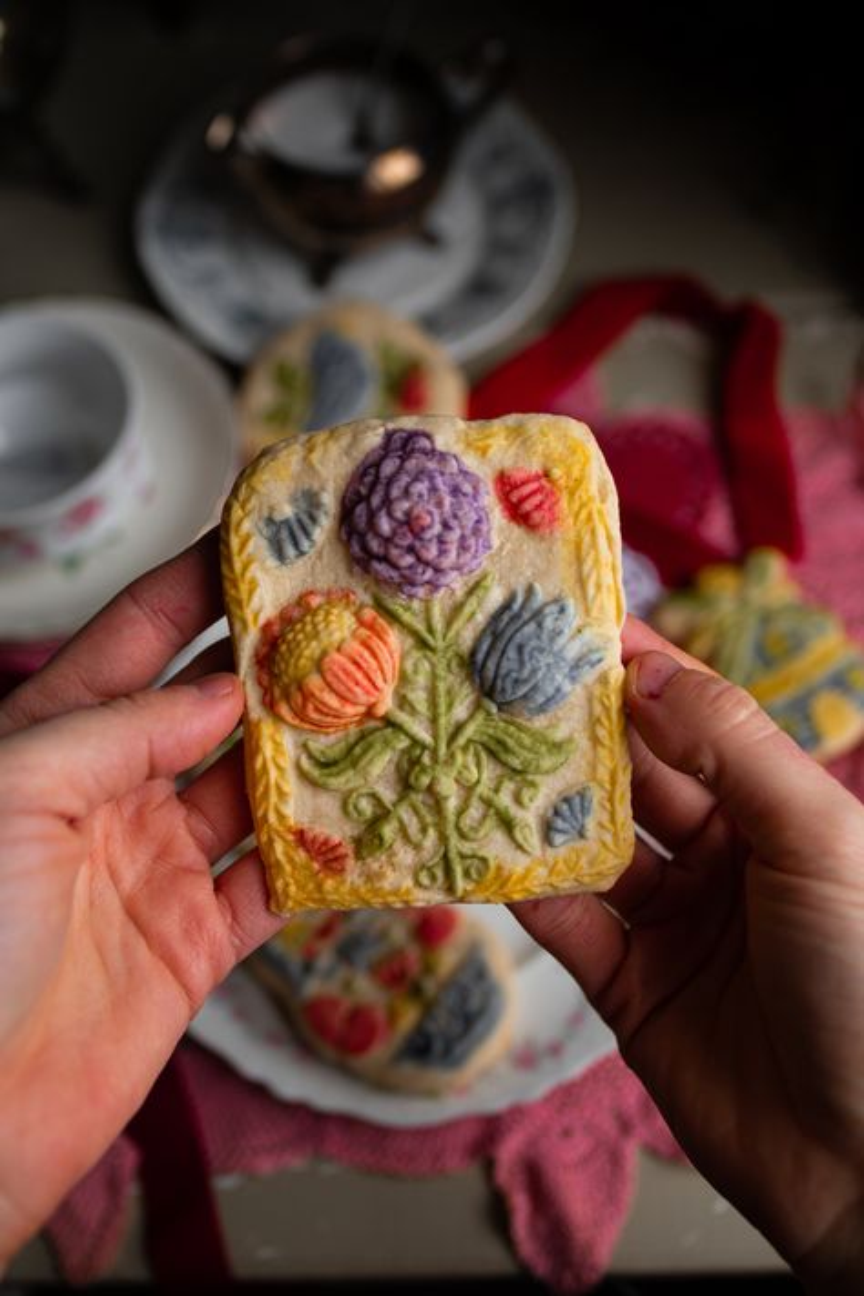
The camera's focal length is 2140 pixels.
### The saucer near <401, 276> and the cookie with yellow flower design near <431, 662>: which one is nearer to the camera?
the cookie with yellow flower design

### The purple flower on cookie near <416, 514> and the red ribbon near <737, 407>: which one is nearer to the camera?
the purple flower on cookie

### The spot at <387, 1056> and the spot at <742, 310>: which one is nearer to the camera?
the spot at <387, 1056>

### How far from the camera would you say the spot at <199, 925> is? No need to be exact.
19 inches

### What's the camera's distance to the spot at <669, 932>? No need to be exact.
20 inches

